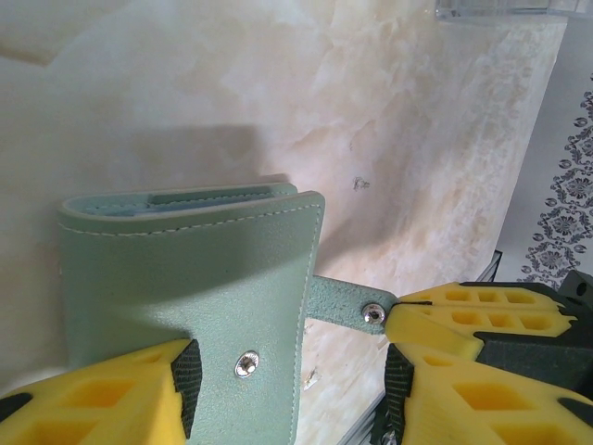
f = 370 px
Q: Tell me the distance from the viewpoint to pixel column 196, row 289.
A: I'd estimate 88 mm.
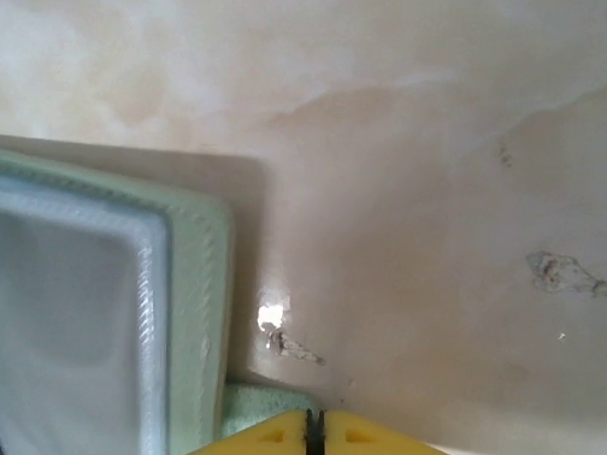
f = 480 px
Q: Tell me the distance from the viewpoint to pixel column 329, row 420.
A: I'd estimate 81 mm.
